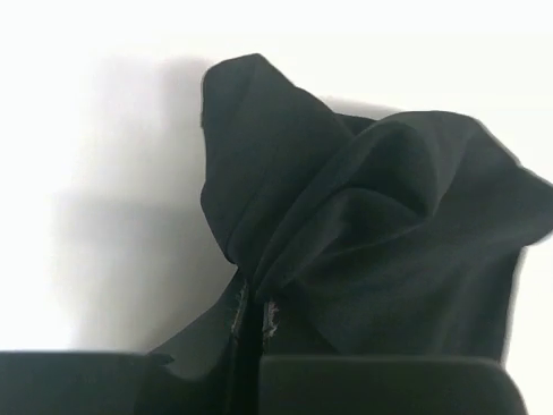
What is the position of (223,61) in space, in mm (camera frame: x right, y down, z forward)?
(-21, -58, 180)

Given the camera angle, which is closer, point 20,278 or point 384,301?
point 20,278

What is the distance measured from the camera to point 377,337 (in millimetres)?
206

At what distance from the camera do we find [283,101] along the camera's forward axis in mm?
178

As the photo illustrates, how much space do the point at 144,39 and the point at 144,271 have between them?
0.092 m

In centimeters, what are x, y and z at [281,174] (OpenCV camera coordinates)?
(0.2, -1.2, 16.6)

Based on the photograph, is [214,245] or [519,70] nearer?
[214,245]

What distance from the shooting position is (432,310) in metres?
0.229

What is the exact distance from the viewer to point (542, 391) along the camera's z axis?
13.67 inches

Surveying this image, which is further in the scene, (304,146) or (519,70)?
(519,70)

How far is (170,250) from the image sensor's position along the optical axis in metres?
0.189

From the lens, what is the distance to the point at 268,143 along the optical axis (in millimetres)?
170

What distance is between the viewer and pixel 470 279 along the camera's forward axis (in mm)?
251

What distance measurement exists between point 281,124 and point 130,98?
58 millimetres

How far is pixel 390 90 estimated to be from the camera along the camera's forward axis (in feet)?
0.735

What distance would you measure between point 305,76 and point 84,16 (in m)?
0.092

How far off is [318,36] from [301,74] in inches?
0.72

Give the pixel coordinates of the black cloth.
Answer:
(369, 230)
